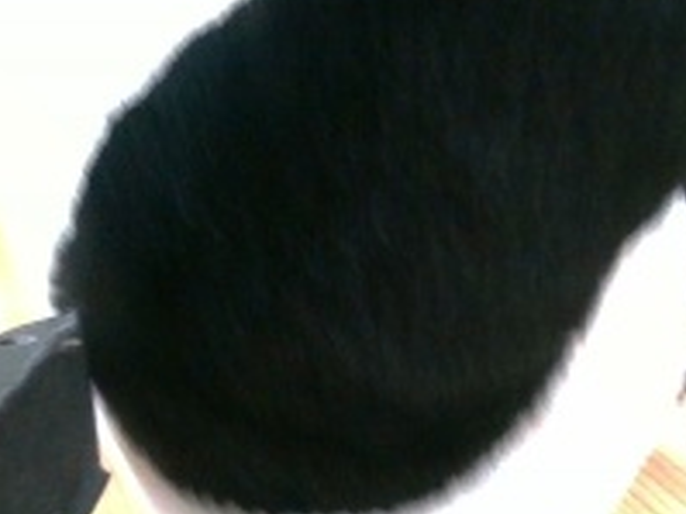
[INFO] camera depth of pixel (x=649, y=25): 8.9 cm
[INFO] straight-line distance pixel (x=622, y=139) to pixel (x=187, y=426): 7.7 cm
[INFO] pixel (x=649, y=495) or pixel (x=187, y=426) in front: Pixel (x=187, y=426)
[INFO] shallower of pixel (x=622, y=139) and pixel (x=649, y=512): Pixel (x=622, y=139)
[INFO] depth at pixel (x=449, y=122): 9.4 cm
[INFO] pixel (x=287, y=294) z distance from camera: 10.5 cm
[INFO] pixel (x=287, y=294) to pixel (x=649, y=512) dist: 14.3 cm
